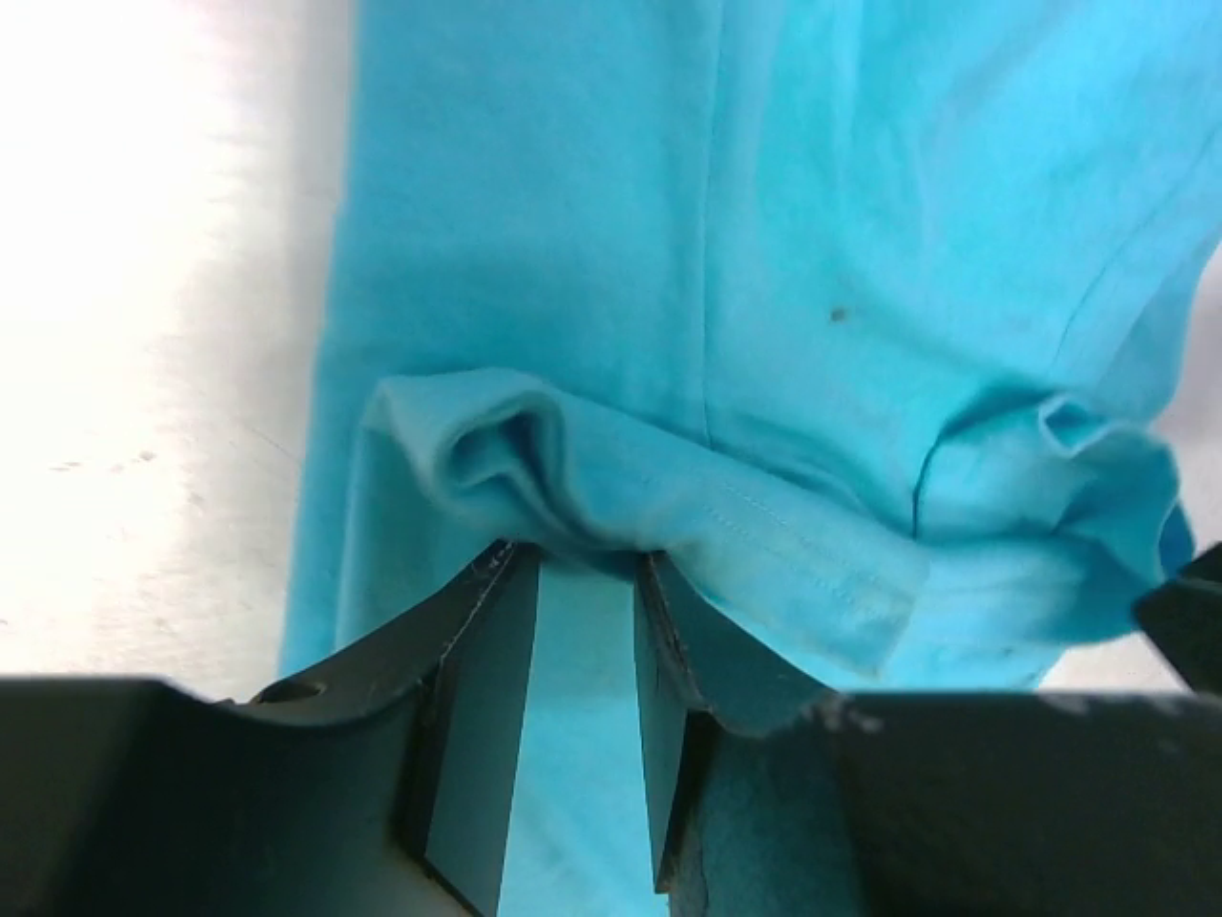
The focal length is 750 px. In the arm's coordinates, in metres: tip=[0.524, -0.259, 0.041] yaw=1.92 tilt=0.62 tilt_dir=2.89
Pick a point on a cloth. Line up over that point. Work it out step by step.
Cloth: at (799, 295)
Spot straight below the gripper: (581, 553)
Error right in the picture: about 0.051 m
Error up in the picture: about 0.047 m
Picture right, in the arm's axes = (cos(yaw), sin(yaw)) = (cos(1.92), sin(1.92)) = (-0.342, 0.940)
Picture up, in the arm's axes = (-sin(yaw), cos(yaw)) = (-0.940, -0.342)
Move = error right * picture right + error up * picture up = 0.051 * (-0.342, 0.940) + 0.047 * (-0.940, -0.342) = (-0.062, 0.032) m
Target = tip + move = (0.524, -0.259) + (-0.062, 0.032) = (0.462, -0.227) m
Distance to move = sqrt((-0.062)^2 + 0.032^2) = 0.070 m
Already lined up (within 0.02 m)? 0.070 >= 0.02, so no
